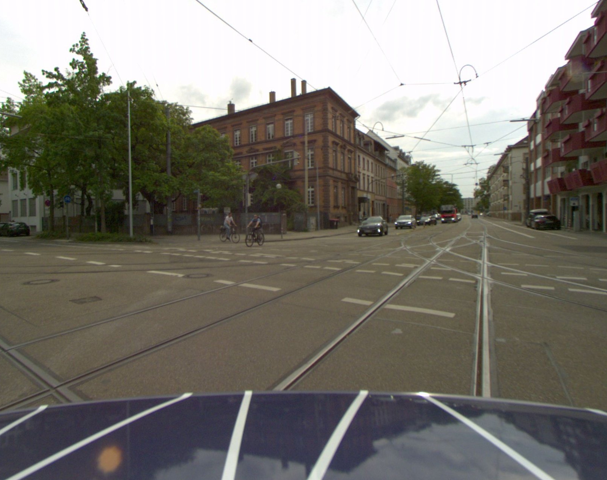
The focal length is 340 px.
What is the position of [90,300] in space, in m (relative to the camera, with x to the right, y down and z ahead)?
(-4.33, 1.23, 6.37)

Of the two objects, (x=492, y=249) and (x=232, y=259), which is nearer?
(x=232, y=259)

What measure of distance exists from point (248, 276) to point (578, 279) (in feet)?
24.8

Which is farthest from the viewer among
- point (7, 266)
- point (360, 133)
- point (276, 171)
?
point (360, 133)

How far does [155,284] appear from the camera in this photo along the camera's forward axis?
26.2 ft

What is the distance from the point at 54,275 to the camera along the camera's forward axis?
895cm

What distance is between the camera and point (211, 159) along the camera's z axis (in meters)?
26.2

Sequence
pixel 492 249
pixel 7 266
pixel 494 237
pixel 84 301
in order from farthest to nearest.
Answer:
pixel 494 237 > pixel 492 249 > pixel 7 266 > pixel 84 301

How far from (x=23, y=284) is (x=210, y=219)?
19.7 m

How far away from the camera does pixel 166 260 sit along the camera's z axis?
40.4 ft

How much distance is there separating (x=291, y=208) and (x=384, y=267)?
24126mm

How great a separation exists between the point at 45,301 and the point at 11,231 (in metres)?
32.4

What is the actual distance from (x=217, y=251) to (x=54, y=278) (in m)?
7.89

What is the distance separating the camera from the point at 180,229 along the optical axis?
2669 cm

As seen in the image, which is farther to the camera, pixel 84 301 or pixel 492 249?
pixel 492 249

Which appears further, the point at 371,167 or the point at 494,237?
the point at 371,167

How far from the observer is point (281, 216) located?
28457mm

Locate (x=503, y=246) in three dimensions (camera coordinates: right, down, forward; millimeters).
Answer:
(8876, 218, 17377)

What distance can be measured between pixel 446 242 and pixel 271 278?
45.0 feet

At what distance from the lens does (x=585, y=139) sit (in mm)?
28279

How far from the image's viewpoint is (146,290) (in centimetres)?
739

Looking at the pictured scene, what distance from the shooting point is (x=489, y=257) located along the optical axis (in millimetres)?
13258

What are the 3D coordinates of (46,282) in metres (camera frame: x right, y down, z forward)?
(-6.74, 1.12, 8.03)
